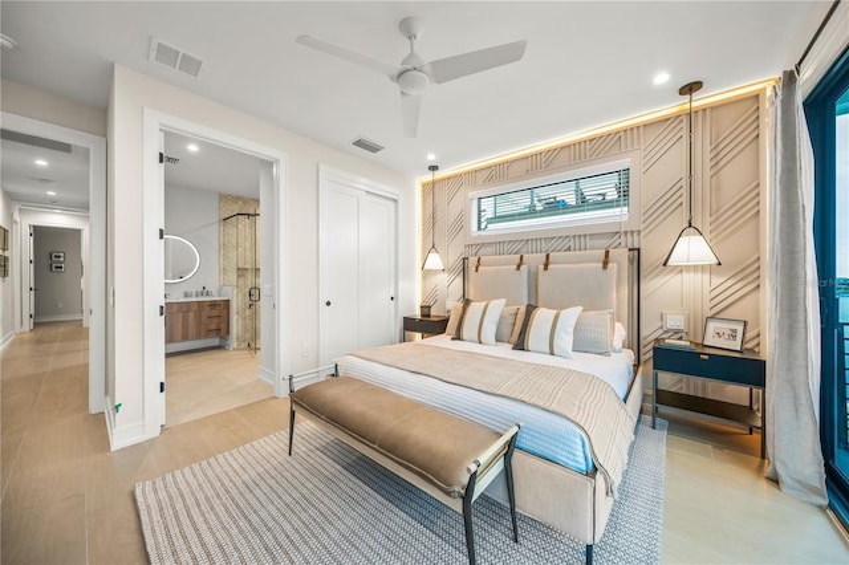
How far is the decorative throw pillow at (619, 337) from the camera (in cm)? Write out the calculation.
Opposite edges: (620, 322), (617, 352)
Real size ≈ 27.8 cm
Apparent size = √((620 - 617)² + (352 - 322)²) = 30 px
Focal length ≈ 320 px
Depth = focal length · real size / apparent size = 320 · 27.8 / 30 = 296.5 cm
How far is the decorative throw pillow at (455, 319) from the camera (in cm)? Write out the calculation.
Opposite edges: (459, 301), (449, 336)
Real size ≈ 39.5 cm
Apparent size = √((459 - 449)² + (336 - 301)²) = 36 px
Depth = focal length · real size / apparent size = 320 · 39.5 / 36 = 351.1 cm
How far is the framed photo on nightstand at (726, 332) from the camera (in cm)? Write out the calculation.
Opposite edges: (704, 331), (744, 336)
Real size ≈ 32.6 cm
Apparent size = √((744 - 704)² + (336 - 331)²) = 40 px
Depth = focal length · real size / apparent size = 320 · 32.6 / 40 = 260.8 cm
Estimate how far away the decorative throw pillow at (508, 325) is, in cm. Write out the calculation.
Opposite edges: (514, 306), (505, 343)
Real size ≈ 38.3 cm
Apparent size = √((514 - 505)² + (343 - 306)²) = 38 px
Depth = focal length · real size / apparent size = 320 · 38.3 / 38 = 322.5 cm
